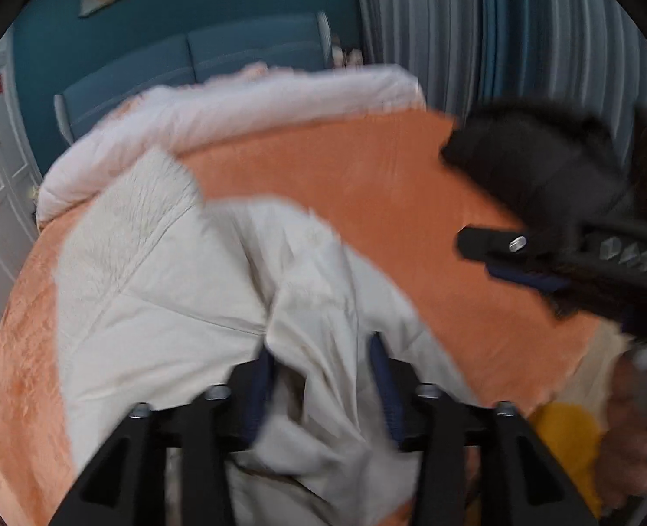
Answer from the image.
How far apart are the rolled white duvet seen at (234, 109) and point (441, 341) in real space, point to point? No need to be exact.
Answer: The actual distance between the rolled white duvet seen at (234, 109) and point (441, 341) is close to 87 cm.
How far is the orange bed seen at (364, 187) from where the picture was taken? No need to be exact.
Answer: The scene depth at the orange bed seen at (364, 187) is 50 cm.
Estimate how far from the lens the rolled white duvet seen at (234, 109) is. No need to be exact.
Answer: The distance from the camera to the rolled white duvet seen at (234, 109) is 74 cm.
